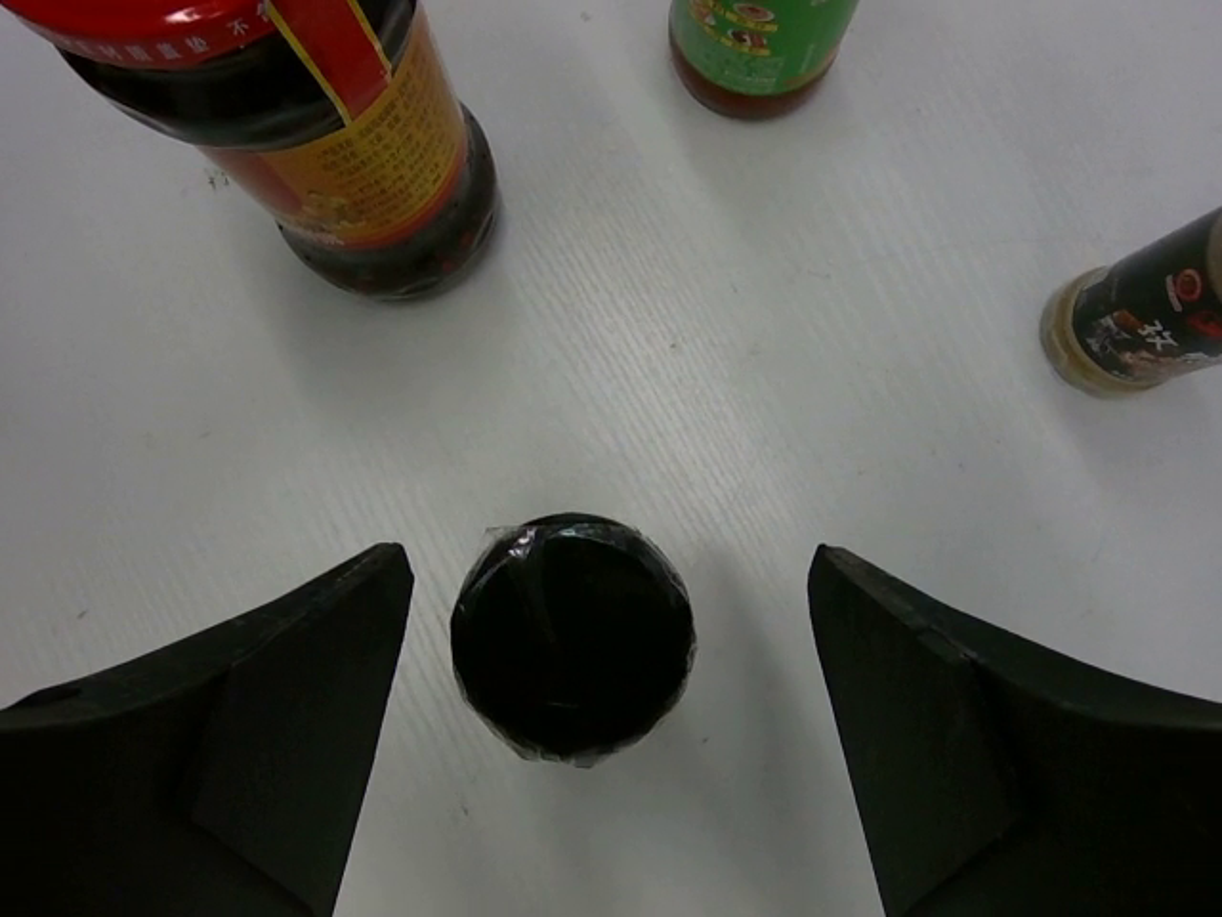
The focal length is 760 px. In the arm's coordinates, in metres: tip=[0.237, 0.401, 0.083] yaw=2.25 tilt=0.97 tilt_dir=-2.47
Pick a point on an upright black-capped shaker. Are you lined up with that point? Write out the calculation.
Upright black-capped shaker: at (575, 637)
Going straight down, the gripper lands at: (604, 561)
Gap right in the image ≈ -0.004 m
Gap up in the image ≈ -0.012 m
Image right, in the arm's axes = (cos(yaw), sin(yaw)) = (cos(2.25), sin(2.25)) = (-0.628, 0.778)
Image up, in the arm's axes = (-sin(yaw), cos(yaw)) = (-0.778, -0.628)
Move = gap right * image right + gap up * image up = -0.004 * (-0.628, 0.778) + (-0.012) * (-0.778, -0.628) = (0.012, 0.004) m
Goal = tip + move = (0.237, 0.401) + (0.012, 0.004) = (0.249, 0.405) m
Distance to move = sqrt(0.012^2 + 0.004^2) = 0.013 m
Lined up (within 0.02 m)? 0.013 < 0.02, so yes
